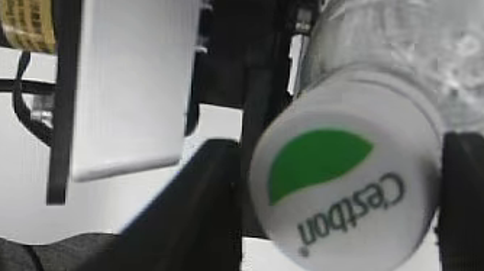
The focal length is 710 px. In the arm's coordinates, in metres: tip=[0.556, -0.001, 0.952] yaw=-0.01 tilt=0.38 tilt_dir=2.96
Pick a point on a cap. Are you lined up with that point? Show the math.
Cap: pixel (345, 180)
Going straight down, the gripper lands at: (345, 182)
Gap right in the image ~ 0.000 m
Gap up in the image ~ 0.001 m
Image right, in the arm's axes = (cos(yaw), sin(yaw)) = (cos(-0.01), sin(-0.01)) = (1.000, -0.010)
Image up, in the arm's axes = (-sin(yaw), cos(yaw)) = (0.010, 1.000)
Move = gap right * image right + gap up * image up = 0.000 * (1.000, -0.010) + 0.001 * (0.010, 1.000) = (0.000, 0.001) m
Goal = tip + move = (0.556, -0.001) + (0.000, 0.001) = (0.556, 0.000) m
Length of the move = sqrt(0.000**2 + 0.001**2) = 0.001 m
Lined up (within 0.02 m)? 0.001 < 0.02, so yes
